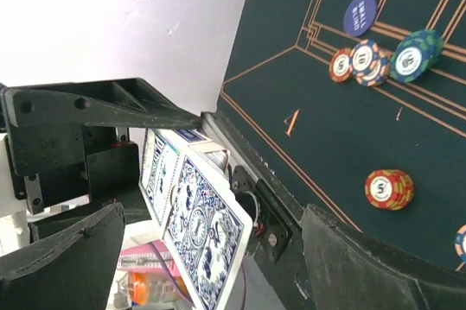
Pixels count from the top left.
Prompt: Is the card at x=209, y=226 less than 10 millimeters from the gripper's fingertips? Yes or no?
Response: No

